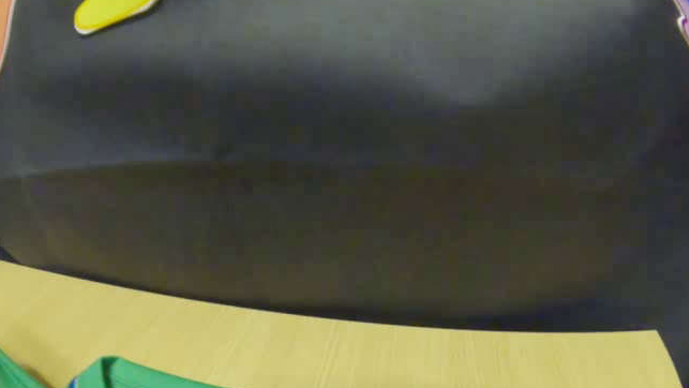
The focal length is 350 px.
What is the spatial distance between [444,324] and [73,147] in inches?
17.55

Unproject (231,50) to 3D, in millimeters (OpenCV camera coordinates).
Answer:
(-78, -130, 234)

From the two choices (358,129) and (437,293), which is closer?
(358,129)

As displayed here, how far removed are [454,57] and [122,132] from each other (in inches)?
11.21

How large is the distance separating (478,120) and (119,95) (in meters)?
0.298

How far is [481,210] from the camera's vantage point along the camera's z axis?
25.9 cm

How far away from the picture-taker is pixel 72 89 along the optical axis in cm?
25.4

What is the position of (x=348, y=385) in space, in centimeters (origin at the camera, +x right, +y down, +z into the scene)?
(0.9, 17.8, 24.4)

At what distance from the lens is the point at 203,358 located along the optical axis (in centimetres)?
26.0

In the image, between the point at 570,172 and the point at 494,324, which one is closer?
the point at 570,172

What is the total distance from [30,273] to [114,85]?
0.384 metres

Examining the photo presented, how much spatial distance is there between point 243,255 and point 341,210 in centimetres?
11.0

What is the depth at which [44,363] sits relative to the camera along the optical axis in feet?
0.680

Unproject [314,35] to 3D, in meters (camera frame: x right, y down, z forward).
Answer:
(-0.016, -0.131, 0.223)

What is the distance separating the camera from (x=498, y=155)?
9.35 inches

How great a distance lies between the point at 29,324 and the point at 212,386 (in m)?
0.280

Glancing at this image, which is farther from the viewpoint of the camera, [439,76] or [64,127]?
[64,127]

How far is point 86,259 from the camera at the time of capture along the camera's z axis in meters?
0.341

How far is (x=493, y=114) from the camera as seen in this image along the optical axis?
225 mm

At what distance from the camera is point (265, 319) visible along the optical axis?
320 mm

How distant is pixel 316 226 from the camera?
286 mm
